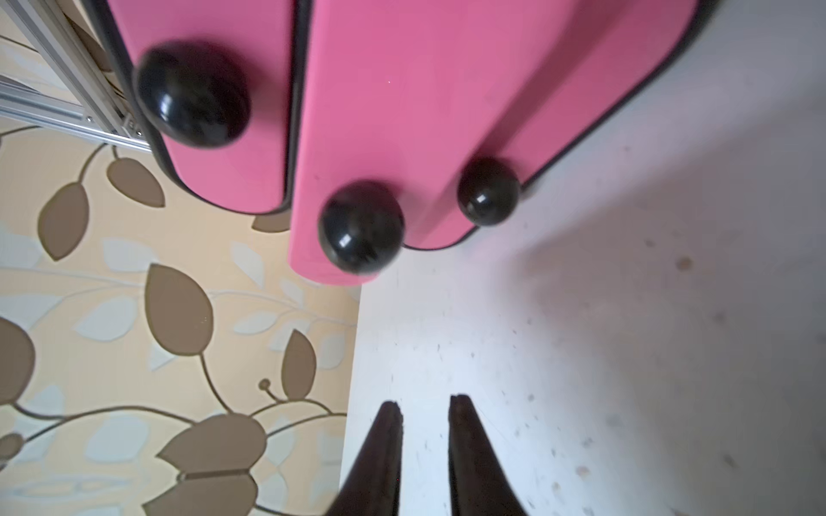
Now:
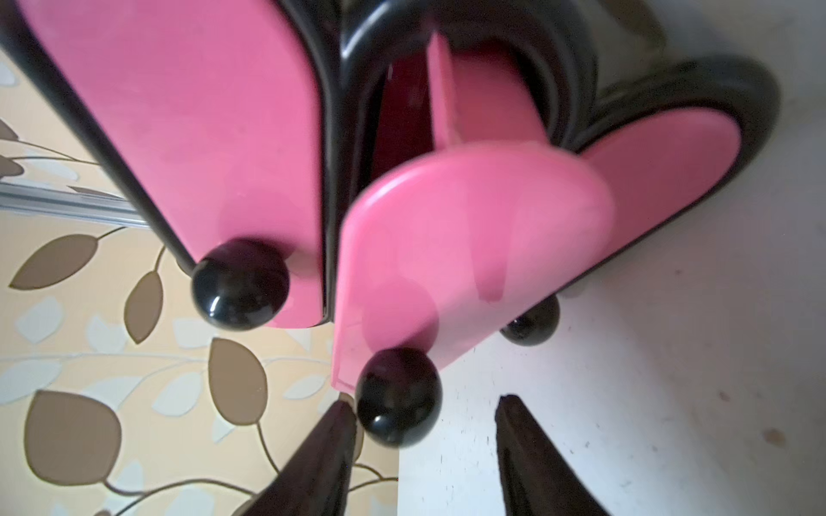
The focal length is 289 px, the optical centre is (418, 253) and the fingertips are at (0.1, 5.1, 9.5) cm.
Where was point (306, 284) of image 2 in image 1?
[267, 134]
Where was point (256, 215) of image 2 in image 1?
[220, 14]
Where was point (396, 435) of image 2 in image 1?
[355, 261]
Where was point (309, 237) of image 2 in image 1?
[277, 57]
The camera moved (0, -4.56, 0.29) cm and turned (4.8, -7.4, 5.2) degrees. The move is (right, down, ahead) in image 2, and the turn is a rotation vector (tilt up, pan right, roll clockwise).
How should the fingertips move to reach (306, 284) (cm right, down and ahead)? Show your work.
Same point in image 1: (267, 134)
Lens distortion: small, but non-square pixels can throw off triangulation
Depth by eye ≈ 11.7 cm
Right of the camera = (x − centre x) × depth / focal length = (306 − 418) × 11.7 / 289 = -4.5 cm
Down from the camera = (y − centre y) × depth / focal length = (284 − 253) × 11.7 / 289 = 1.3 cm
Offset = (right, down, depth) − fingertips = (-4.5, 1.3, 11.7) − (0.1, 5.1, 9.5) = (-4.6, -3.8, 2.2) cm
Between the fingers? no
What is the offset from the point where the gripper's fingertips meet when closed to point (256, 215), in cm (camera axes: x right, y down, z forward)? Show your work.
Same point in image 1: (220, 14)
Lens distortion: small, but non-square pixels can throw off triangulation
Depth by eye ≈ 8.7 cm
Right of the camera = (x − centre x) × depth / focal length = (256 − 418) × 8.7 / 289 = -4.9 cm
Down from the camera = (y − centre y) × depth / focal length = (215 − 253) × 8.7 / 289 = -1.1 cm
Offset = (right, down, depth) − fingertips = (-4.9, -1.1, 8.7) − (0.1, 5.1, 9.5) = (-5.0, -6.2, -0.8) cm
Between the fingers? no
